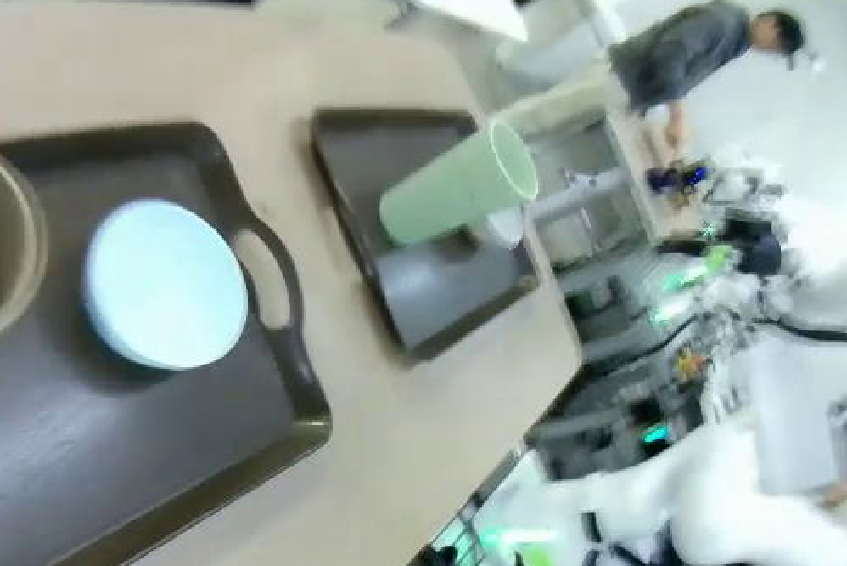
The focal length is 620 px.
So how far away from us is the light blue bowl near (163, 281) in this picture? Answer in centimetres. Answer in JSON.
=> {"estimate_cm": 37.3}
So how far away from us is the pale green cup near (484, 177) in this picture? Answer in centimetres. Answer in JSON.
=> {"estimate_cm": 56.9}
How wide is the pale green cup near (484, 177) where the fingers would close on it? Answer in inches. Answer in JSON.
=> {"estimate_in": 3.0}
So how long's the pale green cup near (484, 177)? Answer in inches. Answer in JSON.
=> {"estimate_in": 6.9}
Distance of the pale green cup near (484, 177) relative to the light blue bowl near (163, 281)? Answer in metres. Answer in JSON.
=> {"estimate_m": 0.330}
